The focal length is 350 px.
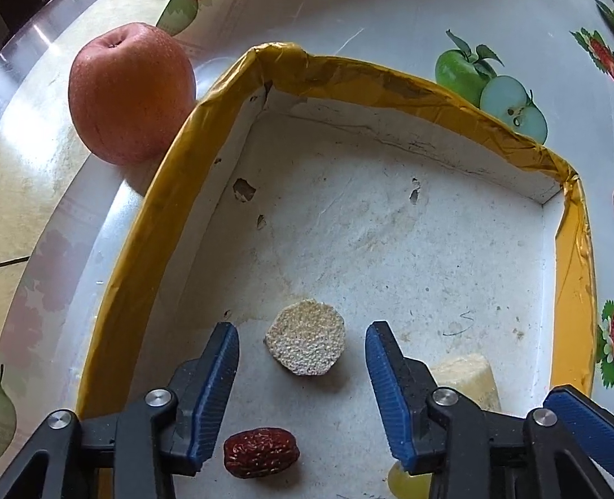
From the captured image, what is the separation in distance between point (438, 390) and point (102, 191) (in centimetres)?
18.1

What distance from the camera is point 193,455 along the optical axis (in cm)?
6.4

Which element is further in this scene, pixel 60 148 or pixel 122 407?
pixel 60 148

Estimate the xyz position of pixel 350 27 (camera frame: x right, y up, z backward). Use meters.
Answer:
(0.029, 0.145, -0.193)

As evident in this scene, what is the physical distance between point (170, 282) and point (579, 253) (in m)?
0.192

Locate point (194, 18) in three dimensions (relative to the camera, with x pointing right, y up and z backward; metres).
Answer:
(-0.072, 0.150, -0.182)

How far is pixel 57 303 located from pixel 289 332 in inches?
4.61

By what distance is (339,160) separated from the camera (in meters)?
0.169

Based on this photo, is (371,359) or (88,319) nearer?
(371,359)

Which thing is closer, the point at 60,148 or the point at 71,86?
the point at 71,86

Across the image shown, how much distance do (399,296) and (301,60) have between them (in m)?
0.115

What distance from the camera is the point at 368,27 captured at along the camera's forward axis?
0.636 ft

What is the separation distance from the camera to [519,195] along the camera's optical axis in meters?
0.175

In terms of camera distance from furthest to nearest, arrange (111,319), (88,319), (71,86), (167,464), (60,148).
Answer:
(60,148) → (88,319) → (71,86) → (111,319) → (167,464)

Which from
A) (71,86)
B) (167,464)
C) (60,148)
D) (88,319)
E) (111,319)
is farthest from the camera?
(60,148)

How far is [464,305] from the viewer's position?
0.507ft

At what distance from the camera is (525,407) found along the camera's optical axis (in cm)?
13.8

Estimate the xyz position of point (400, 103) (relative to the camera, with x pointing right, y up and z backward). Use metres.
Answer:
(0.045, 0.070, -0.153)

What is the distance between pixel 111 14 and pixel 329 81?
0.954ft

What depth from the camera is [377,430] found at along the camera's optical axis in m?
0.134

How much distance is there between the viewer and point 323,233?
0.159 m

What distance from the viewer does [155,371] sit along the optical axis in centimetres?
13.2

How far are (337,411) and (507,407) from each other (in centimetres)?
8.7
